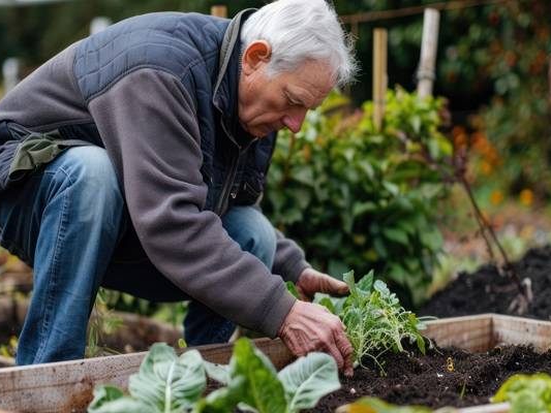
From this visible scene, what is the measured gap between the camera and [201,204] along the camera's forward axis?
218 centimetres

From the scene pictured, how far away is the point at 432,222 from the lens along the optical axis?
160 inches

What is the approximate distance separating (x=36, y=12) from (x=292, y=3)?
79.1ft

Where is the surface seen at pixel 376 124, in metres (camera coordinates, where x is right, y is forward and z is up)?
(0.48, 4.14, 0.39)

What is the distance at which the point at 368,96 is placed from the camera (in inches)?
437

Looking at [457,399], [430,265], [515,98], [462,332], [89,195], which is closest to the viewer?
[457,399]

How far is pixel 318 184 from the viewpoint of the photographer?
12.6 ft

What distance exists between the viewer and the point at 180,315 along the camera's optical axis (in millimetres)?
3853

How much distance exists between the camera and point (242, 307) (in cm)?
208

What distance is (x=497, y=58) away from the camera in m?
8.52

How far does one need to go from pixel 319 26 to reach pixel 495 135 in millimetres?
6838

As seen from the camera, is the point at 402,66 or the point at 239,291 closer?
the point at 239,291

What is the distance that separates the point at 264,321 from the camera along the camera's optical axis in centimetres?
209

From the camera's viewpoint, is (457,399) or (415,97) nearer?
(457,399)

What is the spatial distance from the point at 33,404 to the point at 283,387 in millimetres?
668

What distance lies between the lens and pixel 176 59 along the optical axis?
7.33 ft

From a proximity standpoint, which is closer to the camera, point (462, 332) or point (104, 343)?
point (462, 332)

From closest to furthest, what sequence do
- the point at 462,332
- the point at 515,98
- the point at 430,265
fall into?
the point at 462,332 → the point at 430,265 → the point at 515,98

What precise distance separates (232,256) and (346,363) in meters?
0.41

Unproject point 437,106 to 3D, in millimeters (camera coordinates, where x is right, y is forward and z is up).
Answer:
(763, 4122, 469)

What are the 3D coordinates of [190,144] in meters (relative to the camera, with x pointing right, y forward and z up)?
(-0.21, 2.18, 0.16)

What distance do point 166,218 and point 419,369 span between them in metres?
0.76

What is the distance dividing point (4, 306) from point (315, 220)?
5.24 ft
